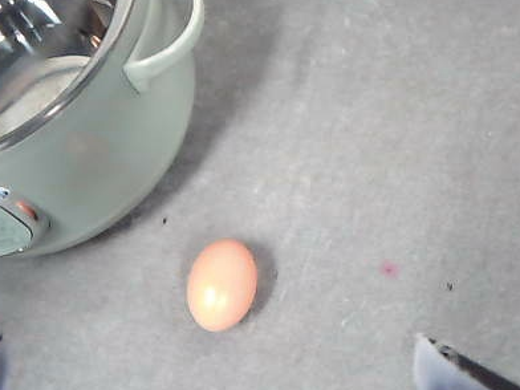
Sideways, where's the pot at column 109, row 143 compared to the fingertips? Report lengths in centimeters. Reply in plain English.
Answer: It's 6.8 centimetres to the left.
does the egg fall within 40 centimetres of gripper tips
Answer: yes
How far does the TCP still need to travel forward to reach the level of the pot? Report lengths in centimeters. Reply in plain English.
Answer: I'd say 23.4 centimetres.
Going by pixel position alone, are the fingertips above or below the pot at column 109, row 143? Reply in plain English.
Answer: In the picture, the fingertips are below the pot at column 109, row 143.
